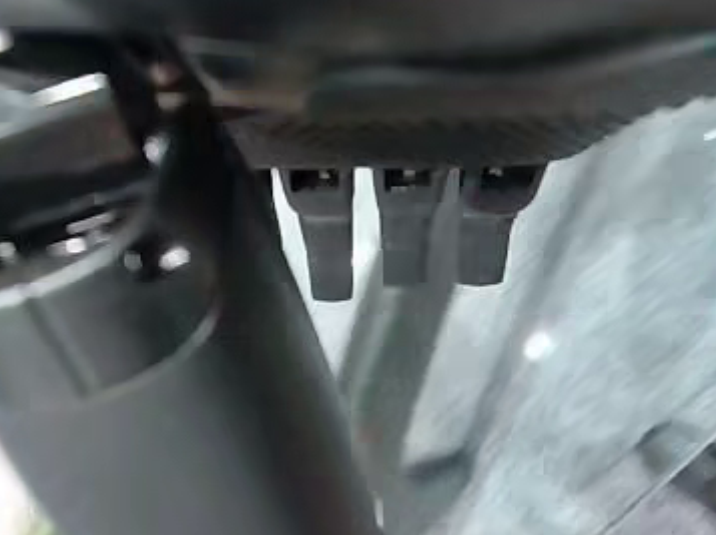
1. What's the camera's distance to the spot at pixel (291, 351)? A rough figure will do.
The camera is 3 in from the spot at pixel (291, 351).
2. depth of the spot at pixel (444, 115)
A rough figure will do.
Maybe 3 in.
3. Give me the range from the camera to the spot at pixel (21, 289). A rough figure will do.
Somewhere near 2 in.
4. How far off is the spot at pixel (155, 523) from the spot at pixel (624, 95)? A rough figure will do.
~3 in
5. Do you think the spot at pixel (476, 499) or the spot at pixel (155, 523) is closer to the camera?
the spot at pixel (155, 523)
6. Range to the spot at pixel (127, 467)? A rough figure will do.
3 in, roughly.
7. Give the 3D distance separating the spot at pixel (444, 115) and the spot at pixel (21, 289). A rough figure will do.
About 2 in, straight-line.
